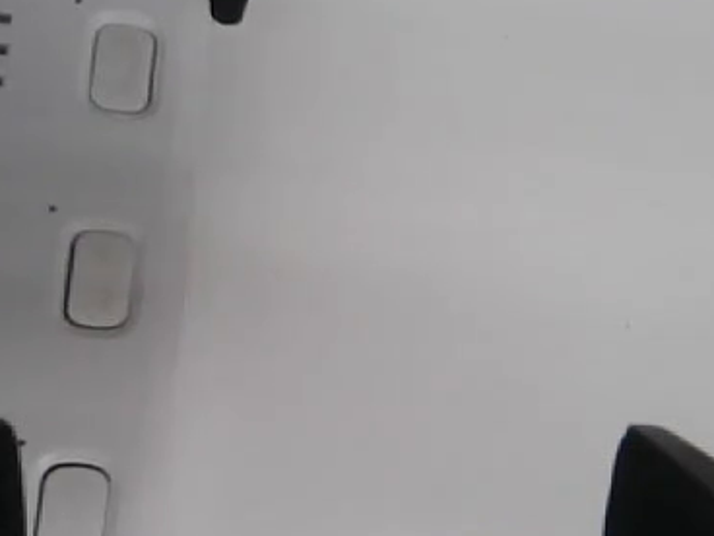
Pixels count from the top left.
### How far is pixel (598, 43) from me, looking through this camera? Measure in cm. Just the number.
25

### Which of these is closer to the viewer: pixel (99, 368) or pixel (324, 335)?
pixel (99, 368)

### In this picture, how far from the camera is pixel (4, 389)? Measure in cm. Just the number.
17

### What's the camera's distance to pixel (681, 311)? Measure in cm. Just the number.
24

